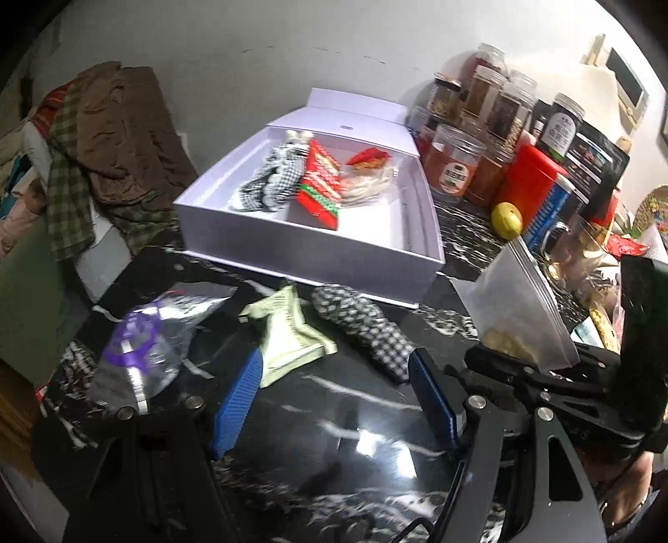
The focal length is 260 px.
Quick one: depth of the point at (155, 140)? Approximately 21 in.
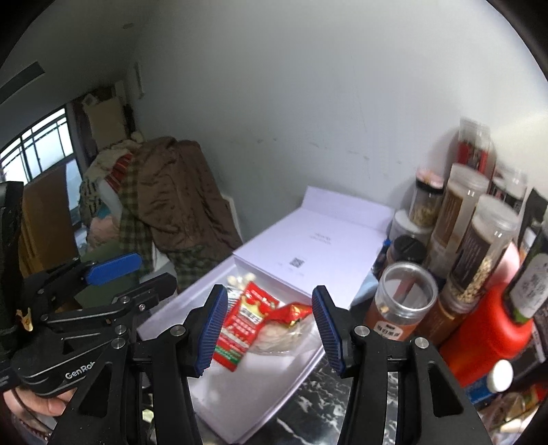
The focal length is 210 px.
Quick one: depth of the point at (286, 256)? Approximately 14 in.
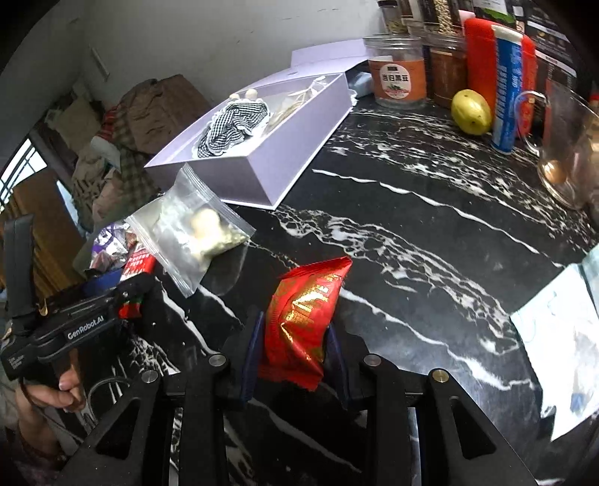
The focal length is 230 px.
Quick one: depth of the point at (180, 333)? Approximately 6 in.
